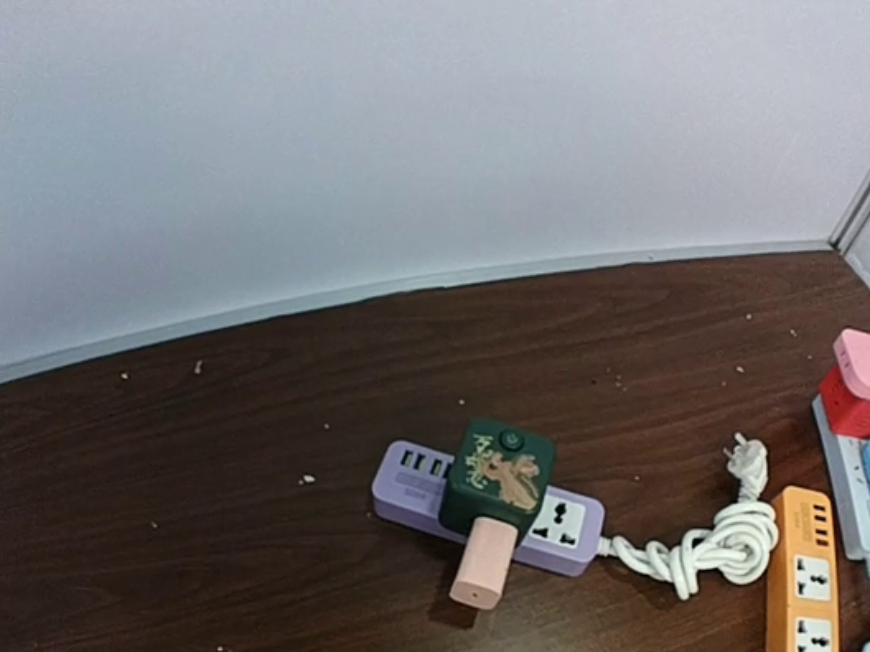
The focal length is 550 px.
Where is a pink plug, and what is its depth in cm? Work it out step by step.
Position in the image: (481, 565)
Edges: (463, 556), (508, 571)
Apparent span = sqrt((508 - 463)^2 + (571 - 556)^2) = 47 px
Physical span: about 2.7 cm
Depth = focal length * physical span / apparent span = 550 * 2.7 / 47 = 31.6 cm
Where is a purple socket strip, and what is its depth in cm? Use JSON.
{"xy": [567, 526], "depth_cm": 36.5}
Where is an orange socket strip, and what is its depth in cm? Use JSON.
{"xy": [801, 585], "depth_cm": 35.0}
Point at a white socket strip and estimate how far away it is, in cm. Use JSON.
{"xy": [854, 501], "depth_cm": 39.8}
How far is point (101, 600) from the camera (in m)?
0.33
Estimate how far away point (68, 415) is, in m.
0.41
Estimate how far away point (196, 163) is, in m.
0.37
